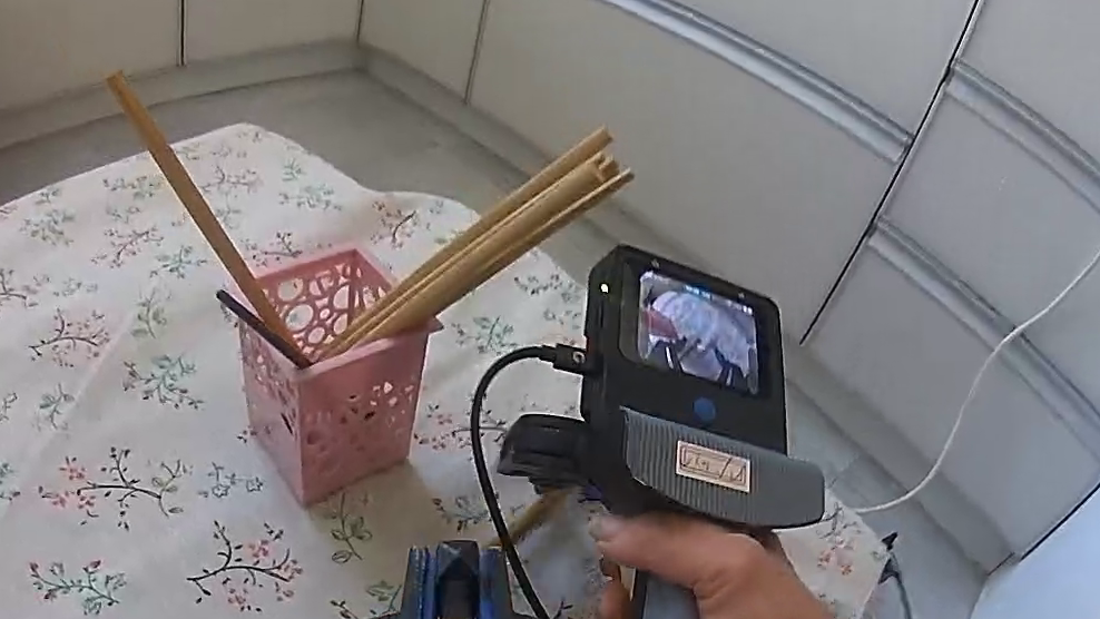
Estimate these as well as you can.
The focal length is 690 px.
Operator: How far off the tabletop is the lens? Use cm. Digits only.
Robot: 30.7
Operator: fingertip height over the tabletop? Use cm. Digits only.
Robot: 18.9
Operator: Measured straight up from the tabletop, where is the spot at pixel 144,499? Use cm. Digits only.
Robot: 0.0
